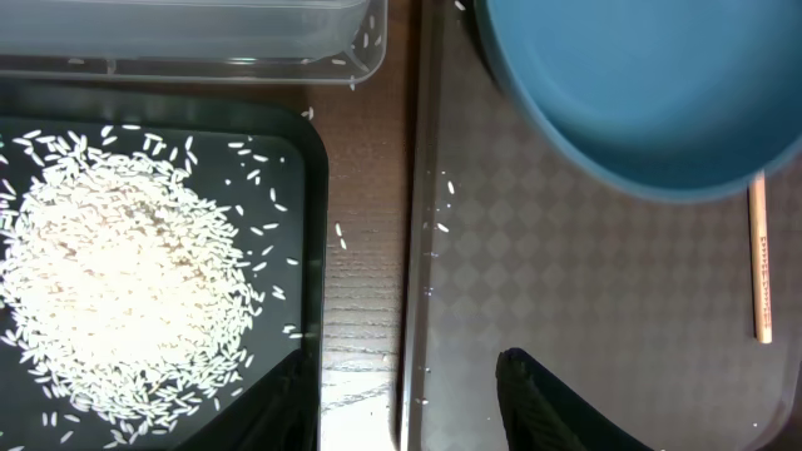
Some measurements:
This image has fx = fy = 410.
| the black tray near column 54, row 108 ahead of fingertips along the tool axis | 0.106 m |
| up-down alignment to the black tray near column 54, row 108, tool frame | up 0.042 m |
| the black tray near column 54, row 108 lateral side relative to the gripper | left |
